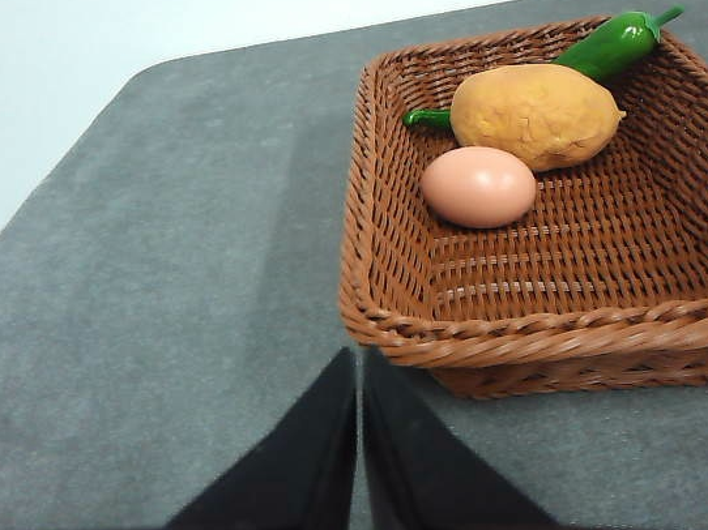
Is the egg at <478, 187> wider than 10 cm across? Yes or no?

no

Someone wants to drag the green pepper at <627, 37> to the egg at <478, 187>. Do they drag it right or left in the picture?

left

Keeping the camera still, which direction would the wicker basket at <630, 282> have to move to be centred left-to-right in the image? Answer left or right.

left

